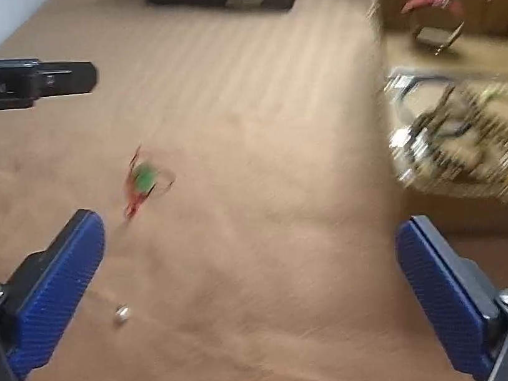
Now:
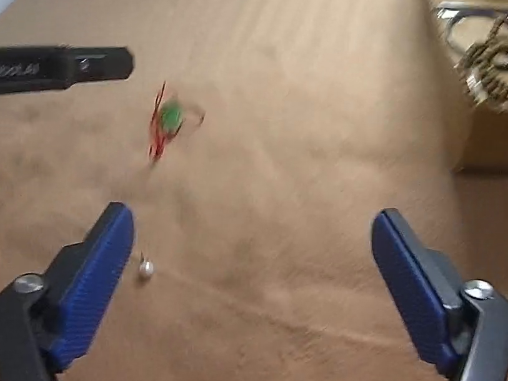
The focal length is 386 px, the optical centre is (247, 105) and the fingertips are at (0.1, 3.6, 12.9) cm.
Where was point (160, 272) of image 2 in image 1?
[134, 318]
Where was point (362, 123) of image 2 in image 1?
[315, 189]
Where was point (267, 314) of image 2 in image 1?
[226, 355]
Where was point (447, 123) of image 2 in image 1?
[392, 191]
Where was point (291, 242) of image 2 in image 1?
[247, 294]
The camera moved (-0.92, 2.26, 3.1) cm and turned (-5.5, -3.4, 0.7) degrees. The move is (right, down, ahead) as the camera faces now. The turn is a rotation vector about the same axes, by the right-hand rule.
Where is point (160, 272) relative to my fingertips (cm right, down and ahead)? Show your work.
In image 1: (134, 318)
Lens distortion: too large to triangulate
Depth ≈ 20.3 cm
Right of the camera ≈ -5.0 cm
Down from the camera ≈ 9.7 cm
Offset = (right, down, depth) - fingertips = (-5.0, 9.7, 20.3) - (0.1, 3.6, 12.9) = (-5.1, 6.1, 7.4) cm
Would the fingertips close on that exact spot? no
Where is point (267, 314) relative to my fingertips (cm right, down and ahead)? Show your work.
In image 1: (226, 355)
Lens distortion: too large to triangulate
Depth ≈ 17.6 cm
Right of the camera ≈ 1.0 cm
Down from the camera ≈ 10.7 cm
Offset = (right, down, depth) - fingertips = (1.0, 10.7, 17.6) - (0.1, 3.6, 12.9) = (0.9, 7.1, 4.7) cm
Would the fingertips close on that exact spot? no
